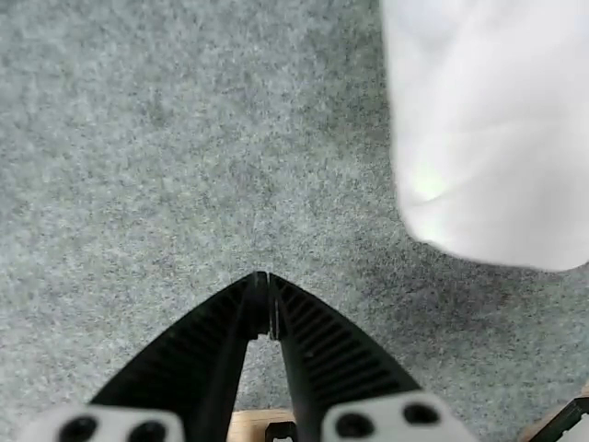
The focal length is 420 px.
The distance from the camera to the spot at 49,261 is 0.193 metres.
The distance from the camera to the white shirt @ 478,130 is 0.164 metres.
The distance from the camera to the spot at 248,335 is 0.116 metres.
